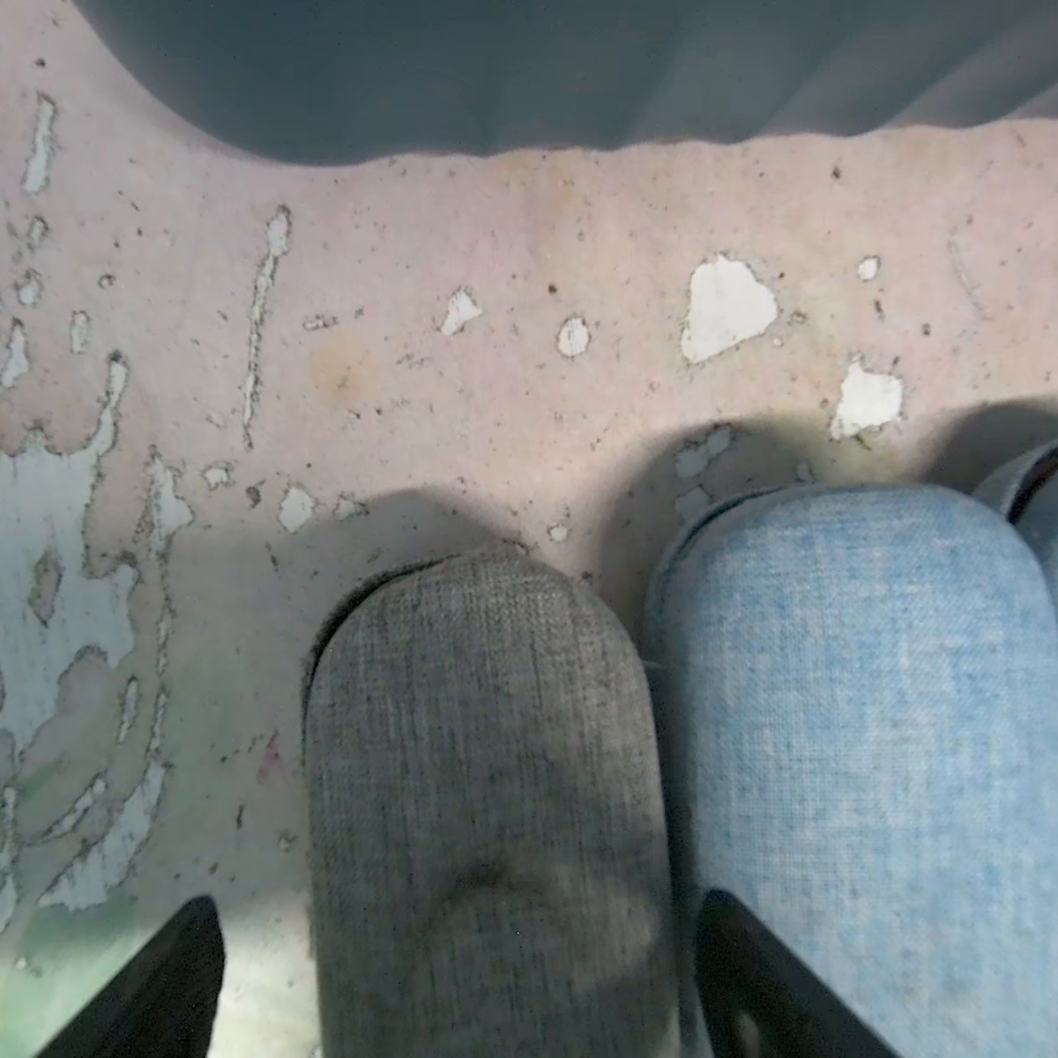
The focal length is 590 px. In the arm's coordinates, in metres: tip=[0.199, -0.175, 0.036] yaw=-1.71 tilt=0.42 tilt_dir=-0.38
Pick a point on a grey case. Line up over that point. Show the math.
Grey case: at (482, 778)
Going straight down, the gripper lands at: (460, 898)
Error right in the image ≈ 0.003 m
Error up in the image ≈ 0.020 m
Image right, in the arm's axes = (cos(yaw), sin(yaw)) = (cos(-1.71), sin(-1.71)) = (-0.139, -0.990)
Image up, in the arm's axes = (-sin(yaw), cos(yaw)) = (0.990, -0.139)
Move = error right × image right + error up × image up = 0.003 × (-0.139, -0.990) + 0.020 × (0.990, -0.139) = (0.019, -0.006) m
Goal = tip + move = (0.199, -0.175) + (0.019, -0.006) = (0.218, -0.181) m
Length of the move = √(0.019² + (-0.006)²) = 0.01992 m
Lined up already (within 0.02 m)? 0.01992 < 0.02, so yes
